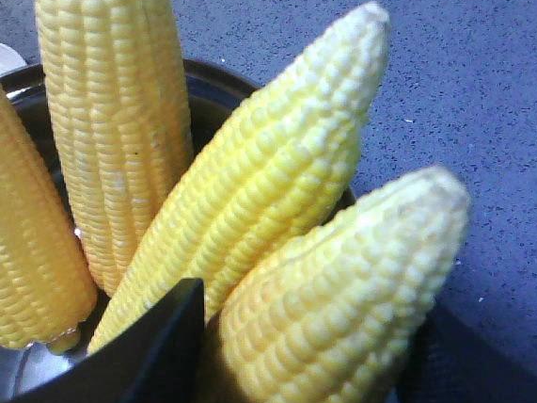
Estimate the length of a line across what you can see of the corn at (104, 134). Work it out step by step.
True span ≈ 4.5 cm
Endpoints: (55, 142), (189, 123)
Span in the image = √((189 - 55)² + (142 - 123)²) = 135 px
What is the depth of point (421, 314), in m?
0.090
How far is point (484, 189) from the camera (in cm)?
30.5
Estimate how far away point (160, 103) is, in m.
0.151
